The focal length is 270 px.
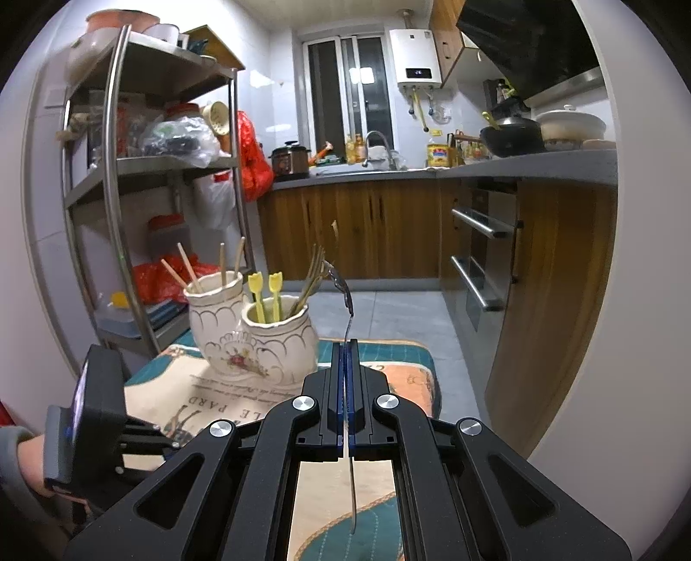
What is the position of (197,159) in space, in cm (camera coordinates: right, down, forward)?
(-42.2, -35.8, 60.7)

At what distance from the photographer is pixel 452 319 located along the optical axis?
1308 millimetres

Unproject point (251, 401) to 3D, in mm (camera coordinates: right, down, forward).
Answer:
(-116, 142, 291)

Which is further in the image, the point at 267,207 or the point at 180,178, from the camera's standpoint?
the point at 267,207

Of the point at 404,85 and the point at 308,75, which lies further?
the point at 308,75

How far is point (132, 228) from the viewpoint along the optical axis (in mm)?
729

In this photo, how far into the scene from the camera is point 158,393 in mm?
288

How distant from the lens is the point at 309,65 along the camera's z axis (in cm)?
180.8

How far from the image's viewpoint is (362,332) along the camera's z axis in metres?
1.37

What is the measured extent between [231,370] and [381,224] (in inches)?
56.71

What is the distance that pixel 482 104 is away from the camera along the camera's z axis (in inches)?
55.69

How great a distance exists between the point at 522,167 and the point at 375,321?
114.9 centimetres

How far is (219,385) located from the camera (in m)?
0.32

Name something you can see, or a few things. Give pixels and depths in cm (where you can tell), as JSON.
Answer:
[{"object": "white pot", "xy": [569, 125]}, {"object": "white water heater", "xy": [416, 58]}, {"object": "window", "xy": [345, 95]}, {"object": "grey counter", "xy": [518, 166], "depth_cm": 41.1}, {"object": "yellow oil bottle", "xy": [436, 154], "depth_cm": 163.2}, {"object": "rice cooker", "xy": [289, 159], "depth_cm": 165.2}]

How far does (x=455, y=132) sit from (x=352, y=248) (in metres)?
1.24

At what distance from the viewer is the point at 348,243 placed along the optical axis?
1.70 m

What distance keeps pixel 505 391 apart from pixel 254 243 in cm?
164.8

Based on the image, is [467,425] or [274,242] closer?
[467,425]
